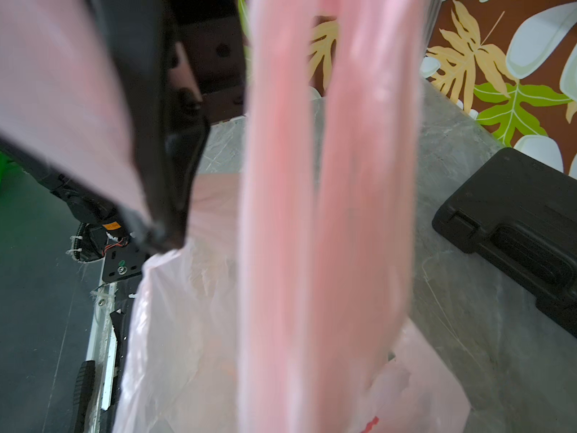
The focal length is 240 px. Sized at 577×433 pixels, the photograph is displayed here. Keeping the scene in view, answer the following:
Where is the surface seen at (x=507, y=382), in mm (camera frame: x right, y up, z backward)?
(266, -188, -293)

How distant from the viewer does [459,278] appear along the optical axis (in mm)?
365

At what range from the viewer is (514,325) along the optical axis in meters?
0.325

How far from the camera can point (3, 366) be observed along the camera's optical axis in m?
0.351

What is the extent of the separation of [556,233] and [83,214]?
67.2cm

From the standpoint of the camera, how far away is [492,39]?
0.501 m

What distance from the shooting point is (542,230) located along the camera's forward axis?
0.325 meters

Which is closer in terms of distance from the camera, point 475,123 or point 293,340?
point 293,340

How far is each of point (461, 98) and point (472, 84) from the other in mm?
39

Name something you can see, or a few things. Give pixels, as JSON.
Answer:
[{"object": "pink handle strips", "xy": [319, 225]}]

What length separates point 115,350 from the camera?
0.350 meters

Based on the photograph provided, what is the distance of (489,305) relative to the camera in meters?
0.341

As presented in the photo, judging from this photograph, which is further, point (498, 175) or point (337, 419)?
point (498, 175)

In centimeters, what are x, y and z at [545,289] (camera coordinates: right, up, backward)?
(32.9, -8.8, -30.9)

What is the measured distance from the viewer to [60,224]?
482mm

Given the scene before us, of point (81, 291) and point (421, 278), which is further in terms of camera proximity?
point (81, 291)

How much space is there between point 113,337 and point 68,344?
68 mm
